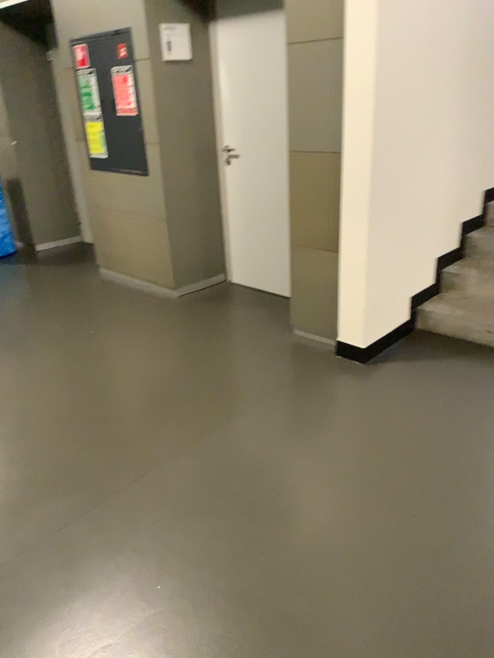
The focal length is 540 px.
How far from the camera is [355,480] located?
2.08 m

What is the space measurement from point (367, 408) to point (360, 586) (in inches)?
38.7

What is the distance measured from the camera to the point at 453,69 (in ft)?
9.08

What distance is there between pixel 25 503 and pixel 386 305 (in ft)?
6.39

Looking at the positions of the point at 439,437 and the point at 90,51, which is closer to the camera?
the point at 439,437

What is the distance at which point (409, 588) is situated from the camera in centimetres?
164

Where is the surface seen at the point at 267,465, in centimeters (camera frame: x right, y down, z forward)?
(9, 58, 219)

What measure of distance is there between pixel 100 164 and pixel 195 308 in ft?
4.87

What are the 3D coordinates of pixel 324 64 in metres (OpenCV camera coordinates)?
(0.38, -1.24, 2.61)

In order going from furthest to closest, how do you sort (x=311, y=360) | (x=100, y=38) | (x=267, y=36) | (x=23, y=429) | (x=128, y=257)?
(x=128, y=257) → (x=100, y=38) → (x=267, y=36) → (x=311, y=360) → (x=23, y=429)

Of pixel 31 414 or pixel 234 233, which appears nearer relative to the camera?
pixel 31 414

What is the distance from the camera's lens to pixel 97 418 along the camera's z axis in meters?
2.55

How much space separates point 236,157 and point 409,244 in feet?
5.20

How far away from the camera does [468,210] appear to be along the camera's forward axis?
340 centimetres

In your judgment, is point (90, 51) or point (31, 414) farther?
point (90, 51)

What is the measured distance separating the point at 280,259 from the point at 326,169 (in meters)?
1.13

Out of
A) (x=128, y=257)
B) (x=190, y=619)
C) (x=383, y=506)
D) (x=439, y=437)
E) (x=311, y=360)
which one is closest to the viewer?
(x=190, y=619)

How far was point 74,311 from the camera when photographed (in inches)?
151

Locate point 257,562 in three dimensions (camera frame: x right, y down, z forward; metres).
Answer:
(0.04, 0.78, 1.75)

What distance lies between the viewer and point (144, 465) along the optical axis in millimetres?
2223

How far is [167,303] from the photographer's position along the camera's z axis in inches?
154

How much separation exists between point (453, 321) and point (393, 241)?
685mm

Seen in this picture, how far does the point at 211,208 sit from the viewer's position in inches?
157
